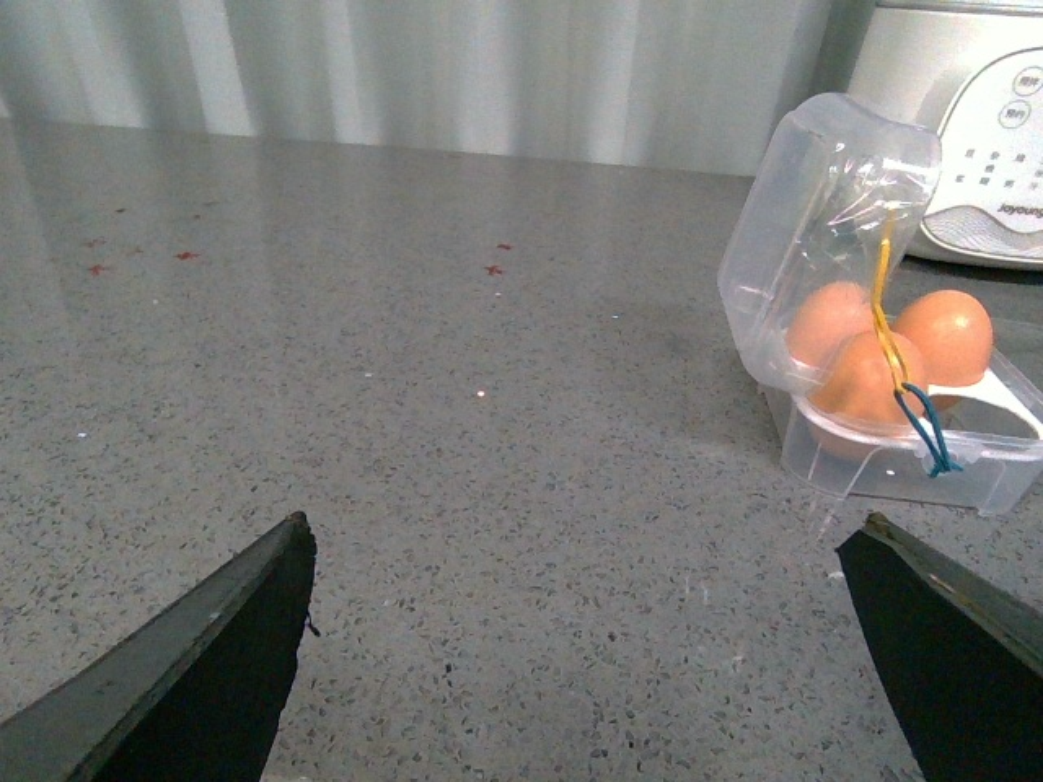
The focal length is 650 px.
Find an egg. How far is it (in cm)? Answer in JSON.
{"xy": [947, 325], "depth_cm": 28.0}
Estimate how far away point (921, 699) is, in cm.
8.4
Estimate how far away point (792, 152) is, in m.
0.247
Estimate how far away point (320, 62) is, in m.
0.714
